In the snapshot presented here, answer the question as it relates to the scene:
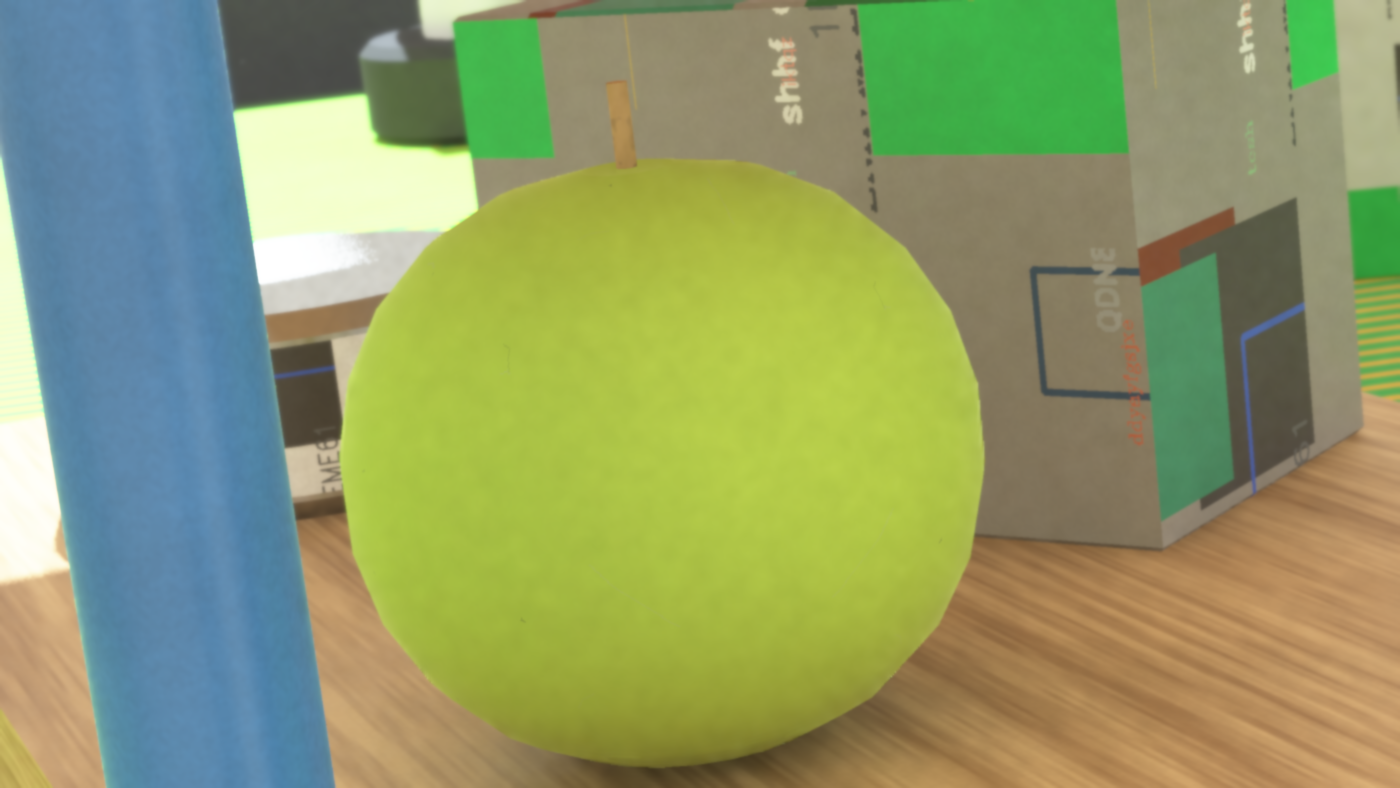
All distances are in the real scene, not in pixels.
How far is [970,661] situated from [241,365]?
6.11 inches

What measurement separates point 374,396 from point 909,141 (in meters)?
0.12

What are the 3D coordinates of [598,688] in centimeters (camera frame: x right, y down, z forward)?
(-1.1, 3.3, 34.5)

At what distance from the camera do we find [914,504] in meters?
0.35

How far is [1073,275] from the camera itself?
43.2 centimetres

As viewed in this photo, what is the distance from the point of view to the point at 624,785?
0.37 metres

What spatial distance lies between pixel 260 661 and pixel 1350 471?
23.8 cm

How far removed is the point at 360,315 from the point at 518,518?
0.566 ft

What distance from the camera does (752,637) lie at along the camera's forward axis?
0.34 metres

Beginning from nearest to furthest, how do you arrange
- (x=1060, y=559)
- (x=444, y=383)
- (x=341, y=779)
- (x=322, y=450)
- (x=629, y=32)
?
(x=444, y=383)
(x=341, y=779)
(x=1060, y=559)
(x=629, y=32)
(x=322, y=450)

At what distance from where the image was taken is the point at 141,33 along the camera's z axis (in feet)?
0.84

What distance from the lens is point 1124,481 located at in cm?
43.6

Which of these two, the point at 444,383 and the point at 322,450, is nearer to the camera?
the point at 444,383

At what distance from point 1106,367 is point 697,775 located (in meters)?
0.10

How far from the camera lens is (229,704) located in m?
0.27

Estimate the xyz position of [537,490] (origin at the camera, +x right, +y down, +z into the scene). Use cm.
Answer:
(-1.8, 1.1, 33.8)

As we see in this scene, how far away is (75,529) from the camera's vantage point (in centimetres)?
27.0

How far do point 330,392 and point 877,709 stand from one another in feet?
0.49

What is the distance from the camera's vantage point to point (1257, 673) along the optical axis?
381 mm

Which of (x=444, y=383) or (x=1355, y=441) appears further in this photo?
(x=1355, y=441)

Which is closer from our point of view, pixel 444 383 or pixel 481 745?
pixel 444 383

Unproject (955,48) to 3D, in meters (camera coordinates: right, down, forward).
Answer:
(0.036, -0.049, 0.435)

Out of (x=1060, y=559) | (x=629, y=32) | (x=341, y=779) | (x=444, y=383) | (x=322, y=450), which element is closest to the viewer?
(x=444, y=383)
